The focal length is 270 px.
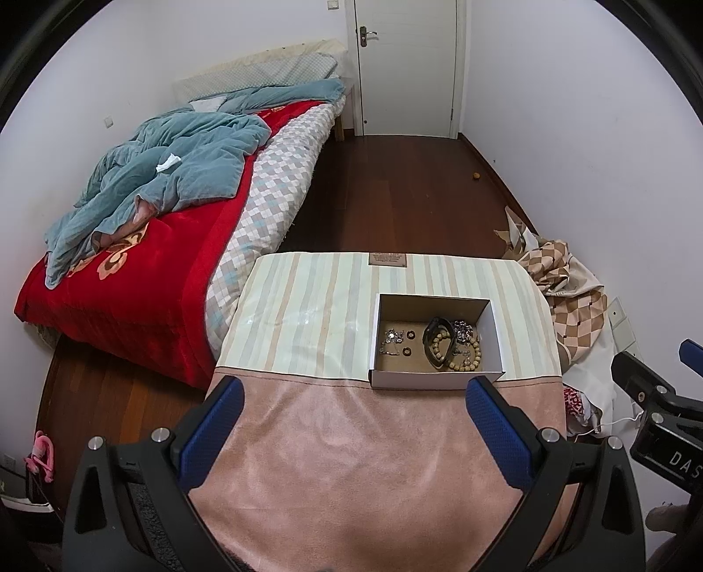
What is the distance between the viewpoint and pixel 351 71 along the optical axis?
1.518 meters

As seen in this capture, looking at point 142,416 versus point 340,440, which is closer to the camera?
point 340,440

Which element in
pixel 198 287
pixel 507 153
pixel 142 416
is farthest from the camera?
pixel 507 153

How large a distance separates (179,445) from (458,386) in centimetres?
35.7

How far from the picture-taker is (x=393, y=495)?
27.8 cm

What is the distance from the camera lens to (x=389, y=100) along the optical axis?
176.6 centimetres

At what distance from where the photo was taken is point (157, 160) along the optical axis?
69.1cm

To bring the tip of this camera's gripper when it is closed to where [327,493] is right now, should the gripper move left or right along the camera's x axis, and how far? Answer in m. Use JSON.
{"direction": "left", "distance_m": 0.033}

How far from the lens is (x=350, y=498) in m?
0.279

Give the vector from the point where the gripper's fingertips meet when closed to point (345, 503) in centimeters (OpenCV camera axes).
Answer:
(-1.1, 22.9, 14.5)

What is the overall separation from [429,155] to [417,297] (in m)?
1.821

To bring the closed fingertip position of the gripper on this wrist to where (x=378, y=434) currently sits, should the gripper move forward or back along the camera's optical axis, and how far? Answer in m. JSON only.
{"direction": "forward", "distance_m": 0.201}

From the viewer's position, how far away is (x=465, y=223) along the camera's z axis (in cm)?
126.9

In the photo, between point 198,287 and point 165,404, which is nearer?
point 198,287

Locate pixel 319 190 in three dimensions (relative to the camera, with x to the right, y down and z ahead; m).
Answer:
(-0.202, -0.640, 1.499)

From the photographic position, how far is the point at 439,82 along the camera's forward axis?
5.158ft

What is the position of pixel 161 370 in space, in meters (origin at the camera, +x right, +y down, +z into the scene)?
(-0.526, 0.196, 0.583)

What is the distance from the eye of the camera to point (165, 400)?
798mm

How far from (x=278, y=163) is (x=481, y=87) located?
164.4 cm

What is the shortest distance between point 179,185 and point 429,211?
115.9cm

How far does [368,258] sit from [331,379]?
0.250m

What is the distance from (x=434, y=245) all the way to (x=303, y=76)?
164.2cm

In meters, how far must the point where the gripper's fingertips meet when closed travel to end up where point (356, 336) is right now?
0.295

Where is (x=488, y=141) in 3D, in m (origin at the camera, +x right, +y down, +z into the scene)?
(0.932, -1.081, 1.458)

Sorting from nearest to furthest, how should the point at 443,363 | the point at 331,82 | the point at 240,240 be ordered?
the point at 443,363, the point at 240,240, the point at 331,82

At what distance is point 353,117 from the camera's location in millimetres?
1920

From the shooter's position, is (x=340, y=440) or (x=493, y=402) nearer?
(x=493, y=402)
